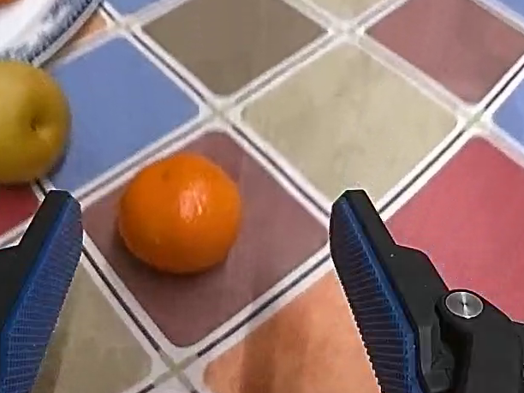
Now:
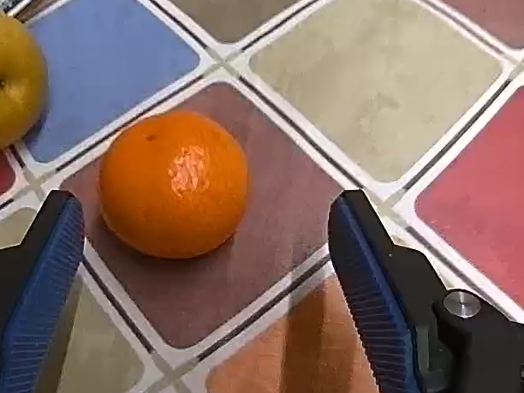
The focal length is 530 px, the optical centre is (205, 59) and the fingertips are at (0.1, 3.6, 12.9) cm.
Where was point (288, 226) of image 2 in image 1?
[272, 249]
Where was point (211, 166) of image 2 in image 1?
[212, 197]
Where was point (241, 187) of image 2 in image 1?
[234, 216]
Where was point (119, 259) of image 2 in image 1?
[132, 273]
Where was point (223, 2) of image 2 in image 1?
[219, 61]
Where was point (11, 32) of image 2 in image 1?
[43, 82]
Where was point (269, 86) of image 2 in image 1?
[257, 134]
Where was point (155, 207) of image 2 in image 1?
[166, 230]
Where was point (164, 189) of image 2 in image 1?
[174, 215]
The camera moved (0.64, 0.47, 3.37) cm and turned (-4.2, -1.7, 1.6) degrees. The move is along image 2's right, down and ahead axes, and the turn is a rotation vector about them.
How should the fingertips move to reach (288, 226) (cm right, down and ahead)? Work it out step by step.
In image 1: (272, 249)
Lens distortion: too large to triangulate
Depth by eye ≈ 14.4 cm
Right of the camera ≈ 2.3 cm
Down from the camera ≈ 4.7 cm
Offset = (right, down, depth) − fingertips = (2.3, 4.7, 14.4) − (0.1, 3.6, 12.9) = (2.2, 1.1, 1.5) cm
Is that point where the fingertips would close? maybe
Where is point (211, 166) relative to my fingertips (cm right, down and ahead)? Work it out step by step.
In image 1: (212, 197)
Lens distortion: small
With the camera's turn undone = (212, 197) rotated by (4.2, 1.7, -1.6) degrees = (231, 156)
Disparity in x = 231 − 211 = 20 px
Pixels from centre = 231 − 205 = 26 px
Depth = (focal length × move right − pixels from centre × move ahead) / disparity = (530 × 0.64 − 26 × 3.37) / 20 = (339.2 − 87.62) / 20 = 251.58 / 20 = 12.6 cm
Right of the camera = (x − centre x) × depth / focal length = (211 − 205) × 12.6 / 530 = 0.1 cm
Down from the camera = (y − centre y) × depth / focal length = (166 − 59) × 12.6 / 530 = 2.5 cm
Offset = (right, down, depth) − fingertips = (0.1, 2.5, 12.6) − (0.1, 3.6, 12.9) = (0.0, -1.1, -0.3) cm
Is that point where the fingertips would close? maybe
